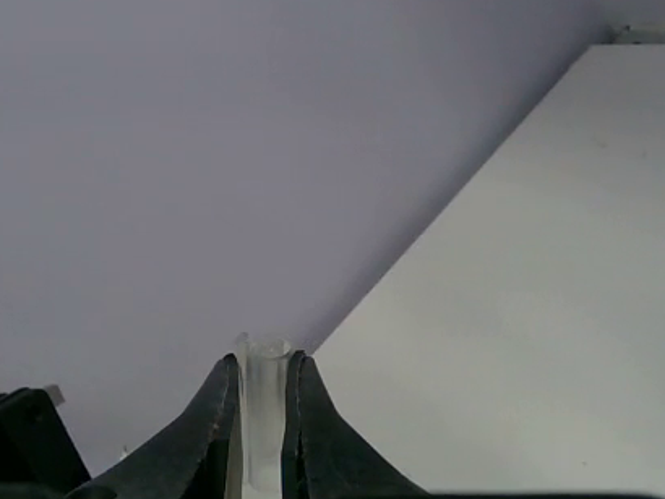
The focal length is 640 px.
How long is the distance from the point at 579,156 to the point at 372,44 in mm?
239

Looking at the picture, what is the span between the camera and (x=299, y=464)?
0.087 meters

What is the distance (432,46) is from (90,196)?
395 mm

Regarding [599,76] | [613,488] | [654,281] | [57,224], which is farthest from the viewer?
[599,76]

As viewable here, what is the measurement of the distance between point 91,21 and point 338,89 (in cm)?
25.1

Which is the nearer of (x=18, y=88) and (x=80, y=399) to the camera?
(x=18, y=88)

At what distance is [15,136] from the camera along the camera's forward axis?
572 millimetres

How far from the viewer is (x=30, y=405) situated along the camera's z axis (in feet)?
0.823

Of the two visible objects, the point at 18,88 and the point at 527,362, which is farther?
the point at 18,88

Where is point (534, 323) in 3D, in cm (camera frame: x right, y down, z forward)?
(16.9, 6.2, 54.6)

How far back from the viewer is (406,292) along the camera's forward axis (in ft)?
2.259

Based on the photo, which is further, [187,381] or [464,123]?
[464,123]

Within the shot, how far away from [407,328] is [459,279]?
70 millimetres

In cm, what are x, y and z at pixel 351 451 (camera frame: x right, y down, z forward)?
(0.3, 2.9, 8.9)

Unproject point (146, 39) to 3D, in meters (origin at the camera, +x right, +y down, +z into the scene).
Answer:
(-0.173, -0.195, 0.599)

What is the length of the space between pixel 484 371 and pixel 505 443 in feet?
0.242

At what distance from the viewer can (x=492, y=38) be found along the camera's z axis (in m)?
0.741

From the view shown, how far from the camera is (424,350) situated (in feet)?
1.999

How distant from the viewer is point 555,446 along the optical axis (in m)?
0.456

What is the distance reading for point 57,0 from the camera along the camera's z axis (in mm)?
561

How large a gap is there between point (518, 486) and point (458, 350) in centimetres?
15.0

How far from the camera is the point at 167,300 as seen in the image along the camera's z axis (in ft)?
2.199

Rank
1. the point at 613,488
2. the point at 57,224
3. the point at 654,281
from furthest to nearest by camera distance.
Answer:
the point at 57,224 → the point at 654,281 → the point at 613,488
